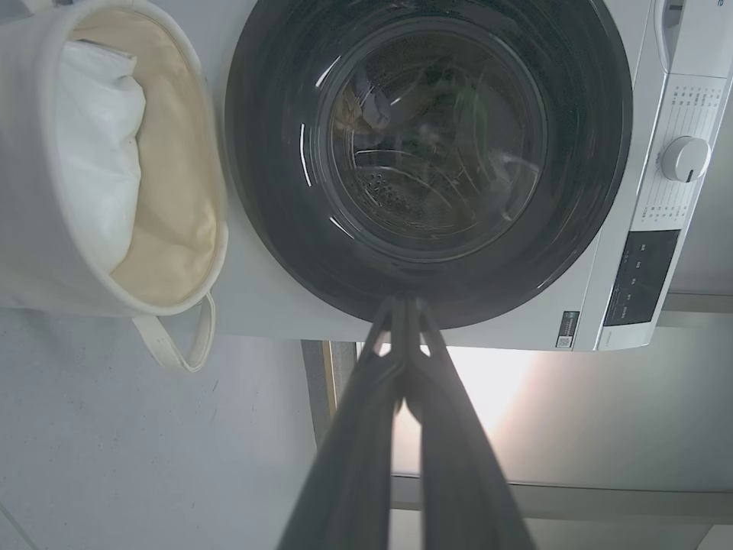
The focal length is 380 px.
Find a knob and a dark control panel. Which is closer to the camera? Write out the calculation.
Knob: pixel (684, 158), depth ≈ 46.5 cm
Dark control panel: pixel (641, 267), depth ≈ 53.7 cm
Depths: 46.5 < 53.7
Answer: knob
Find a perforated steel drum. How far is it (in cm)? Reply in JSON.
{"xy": [401, 191], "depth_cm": 53.3}
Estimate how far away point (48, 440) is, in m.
0.488
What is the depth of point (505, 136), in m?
0.490
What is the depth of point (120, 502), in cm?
62.6
